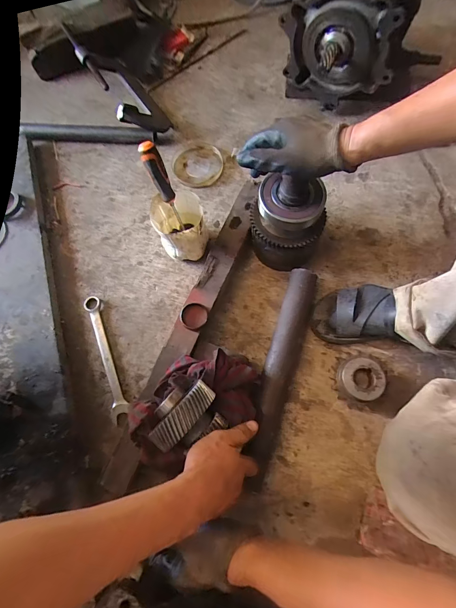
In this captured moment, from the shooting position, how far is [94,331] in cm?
61.4

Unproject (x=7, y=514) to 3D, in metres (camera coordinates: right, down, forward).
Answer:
(-0.348, 0.332, 0.495)

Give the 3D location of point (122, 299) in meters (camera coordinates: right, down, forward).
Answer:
(-0.214, -0.009, 0.637)

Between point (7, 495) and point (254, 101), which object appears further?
point (254, 101)

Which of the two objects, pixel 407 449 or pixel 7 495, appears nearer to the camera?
pixel 407 449

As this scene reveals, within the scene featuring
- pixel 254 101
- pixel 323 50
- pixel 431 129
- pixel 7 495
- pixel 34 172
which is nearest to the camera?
pixel 431 129

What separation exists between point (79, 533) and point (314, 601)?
9.11 inches

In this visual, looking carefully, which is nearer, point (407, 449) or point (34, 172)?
point (407, 449)

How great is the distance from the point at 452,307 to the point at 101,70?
37.40 inches

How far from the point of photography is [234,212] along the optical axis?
629 millimetres

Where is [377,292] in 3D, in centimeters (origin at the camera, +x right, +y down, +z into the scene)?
(27.2, -2.1, 57.2)

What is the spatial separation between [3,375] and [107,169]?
500mm

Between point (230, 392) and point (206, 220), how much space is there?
0.38 m

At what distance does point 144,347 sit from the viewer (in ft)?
1.98

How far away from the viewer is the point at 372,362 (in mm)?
544

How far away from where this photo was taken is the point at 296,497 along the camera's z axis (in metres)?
0.52

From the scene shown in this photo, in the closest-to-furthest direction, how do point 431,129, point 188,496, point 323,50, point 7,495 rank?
point 188,496
point 431,129
point 7,495
point 323,50

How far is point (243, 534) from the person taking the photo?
1.196ft

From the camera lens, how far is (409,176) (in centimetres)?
68.6

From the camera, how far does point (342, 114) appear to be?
2.492 feet

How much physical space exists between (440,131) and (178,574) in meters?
0.57

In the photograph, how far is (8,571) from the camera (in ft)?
0.67

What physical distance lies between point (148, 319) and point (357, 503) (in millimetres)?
480
